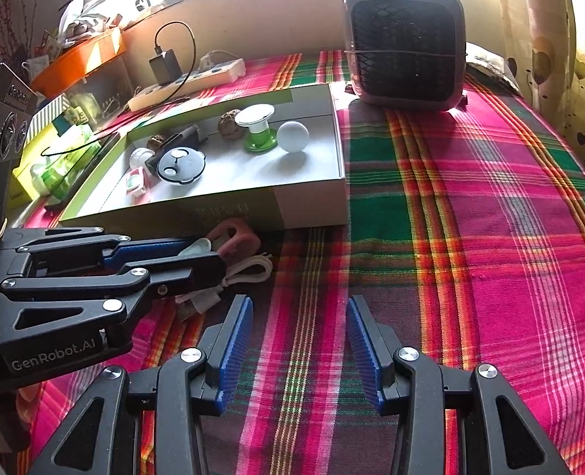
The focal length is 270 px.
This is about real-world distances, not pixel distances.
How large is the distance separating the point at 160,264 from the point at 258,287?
5.5cm

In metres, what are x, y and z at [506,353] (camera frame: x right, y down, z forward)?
(0.102, 0.056, 0.092)

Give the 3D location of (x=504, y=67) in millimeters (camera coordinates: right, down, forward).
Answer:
(304, -243, 244)

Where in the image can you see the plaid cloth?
[498,211]

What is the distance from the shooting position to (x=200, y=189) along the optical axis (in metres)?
0.211

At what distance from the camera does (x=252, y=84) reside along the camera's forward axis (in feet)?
1.221

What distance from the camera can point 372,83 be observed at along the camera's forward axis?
0.734ft

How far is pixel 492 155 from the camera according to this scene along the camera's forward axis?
177 mm

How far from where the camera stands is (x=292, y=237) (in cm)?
16.3

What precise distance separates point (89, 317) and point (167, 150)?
0.671 feet

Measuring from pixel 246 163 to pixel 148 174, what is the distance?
0.367 feet

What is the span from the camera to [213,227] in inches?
6.62

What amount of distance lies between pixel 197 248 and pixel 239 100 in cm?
16.3

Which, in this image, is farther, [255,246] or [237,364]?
[255,246]

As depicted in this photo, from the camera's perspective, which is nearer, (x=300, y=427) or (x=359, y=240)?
(x=300, y=427)

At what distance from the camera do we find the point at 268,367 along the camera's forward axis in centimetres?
11.8

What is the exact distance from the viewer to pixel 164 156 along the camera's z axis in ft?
0.702

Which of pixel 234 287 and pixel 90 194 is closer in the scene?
pixel 234 287
